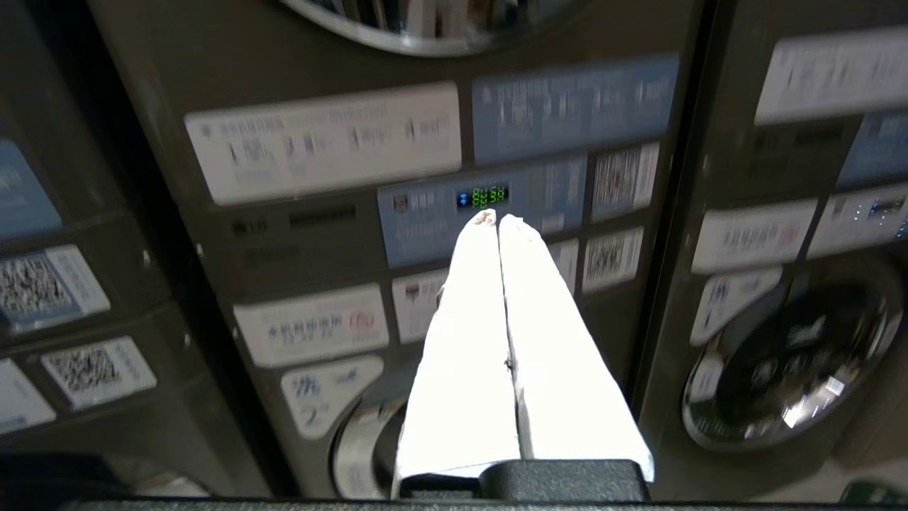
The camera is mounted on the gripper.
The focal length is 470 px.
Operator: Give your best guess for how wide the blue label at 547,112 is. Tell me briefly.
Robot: Approximately 3.9in.
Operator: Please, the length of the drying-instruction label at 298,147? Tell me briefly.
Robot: Somewhere around 11.1in.
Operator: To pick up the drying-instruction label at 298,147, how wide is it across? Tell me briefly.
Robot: My estimate is 3.9in.
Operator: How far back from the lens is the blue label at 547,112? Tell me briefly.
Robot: It's about 21.9in away.
